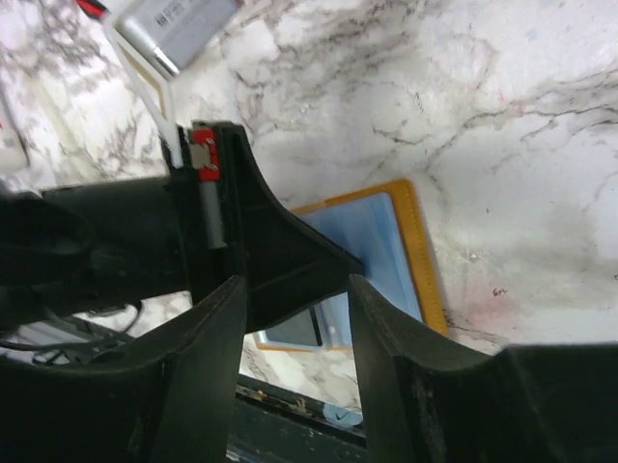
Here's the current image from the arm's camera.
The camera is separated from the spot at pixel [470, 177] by 196 millimeters.
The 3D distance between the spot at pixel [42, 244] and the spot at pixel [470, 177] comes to 194 millimeters.
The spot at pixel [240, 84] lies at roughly 262 millimeters from the camera.
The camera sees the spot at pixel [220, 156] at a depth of 149 millimeters.
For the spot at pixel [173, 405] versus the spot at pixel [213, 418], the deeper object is the spot at pixel [213, 418].
